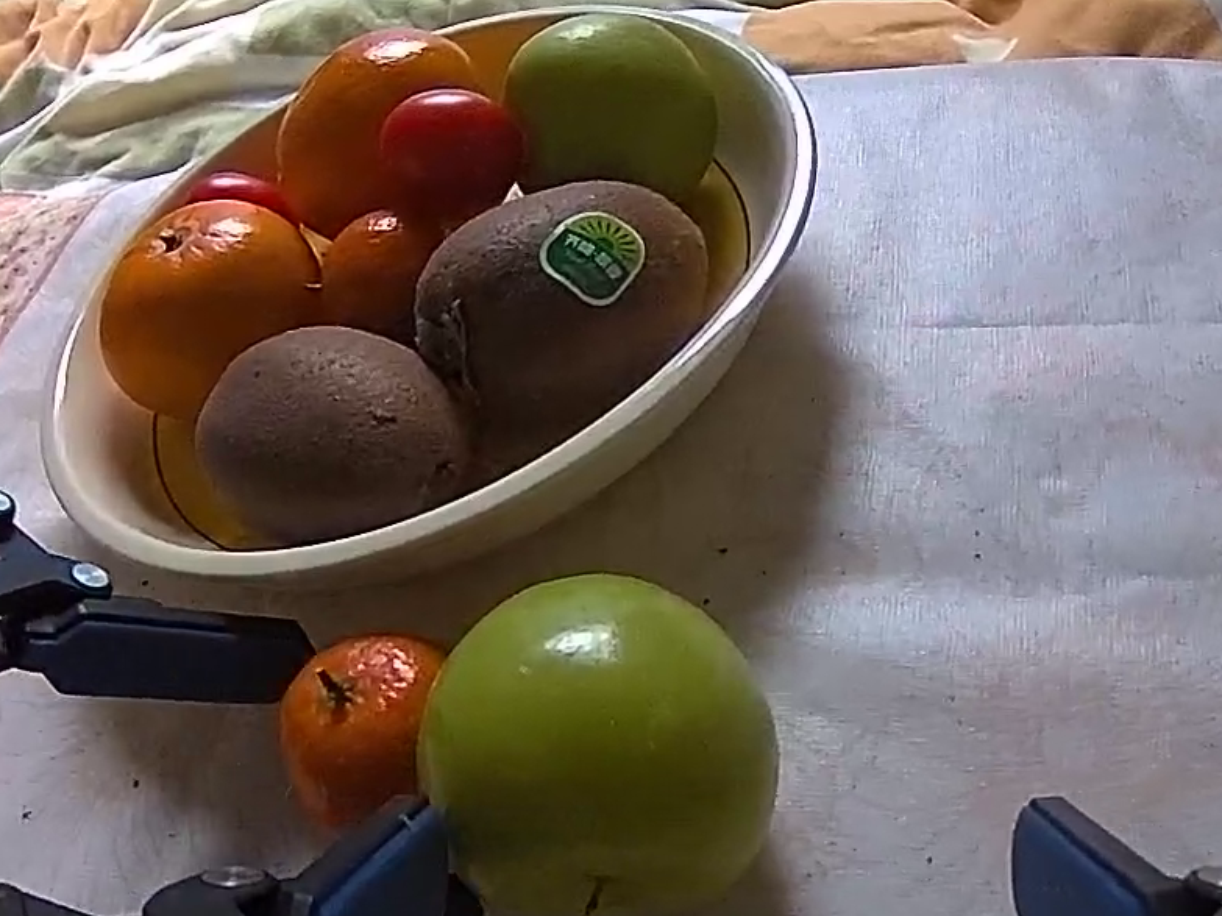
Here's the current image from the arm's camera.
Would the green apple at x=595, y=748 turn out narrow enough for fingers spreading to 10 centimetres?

Yes

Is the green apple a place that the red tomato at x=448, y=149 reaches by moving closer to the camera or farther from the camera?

closer

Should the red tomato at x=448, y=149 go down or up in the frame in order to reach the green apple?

down

